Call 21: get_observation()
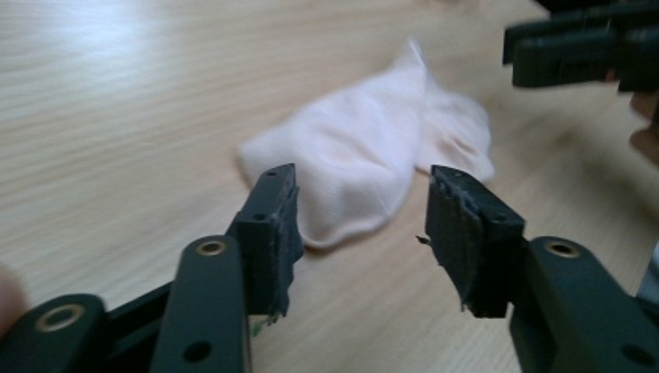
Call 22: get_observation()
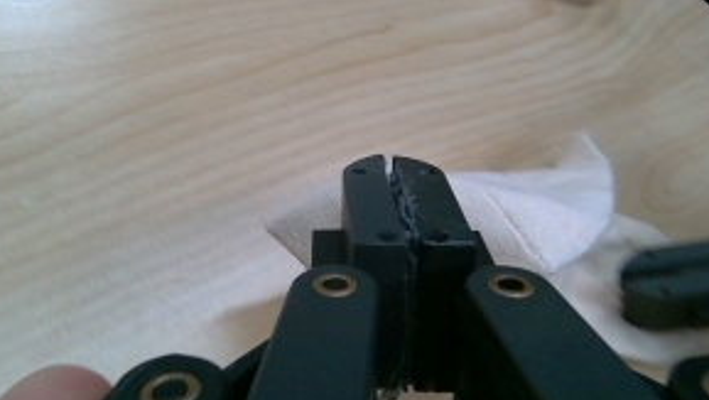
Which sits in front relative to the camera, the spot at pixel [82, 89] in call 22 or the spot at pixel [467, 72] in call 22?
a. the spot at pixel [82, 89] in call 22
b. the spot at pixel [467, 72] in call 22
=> a
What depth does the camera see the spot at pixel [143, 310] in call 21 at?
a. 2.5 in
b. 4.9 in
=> a
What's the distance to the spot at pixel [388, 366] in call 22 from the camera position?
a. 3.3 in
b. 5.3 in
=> a
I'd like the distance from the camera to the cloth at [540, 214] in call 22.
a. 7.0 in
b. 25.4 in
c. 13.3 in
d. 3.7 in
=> a
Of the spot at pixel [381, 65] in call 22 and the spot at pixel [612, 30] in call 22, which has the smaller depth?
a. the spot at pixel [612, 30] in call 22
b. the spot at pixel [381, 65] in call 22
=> b
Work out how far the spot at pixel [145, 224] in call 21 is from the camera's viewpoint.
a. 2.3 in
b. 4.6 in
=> b
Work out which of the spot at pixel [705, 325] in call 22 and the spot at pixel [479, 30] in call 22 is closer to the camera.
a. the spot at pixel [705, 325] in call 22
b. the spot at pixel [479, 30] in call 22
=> a
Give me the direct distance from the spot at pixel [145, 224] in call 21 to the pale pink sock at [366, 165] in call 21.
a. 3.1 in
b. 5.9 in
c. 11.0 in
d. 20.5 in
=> a
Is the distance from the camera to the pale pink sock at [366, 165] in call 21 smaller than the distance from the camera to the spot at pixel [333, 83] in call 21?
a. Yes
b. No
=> a
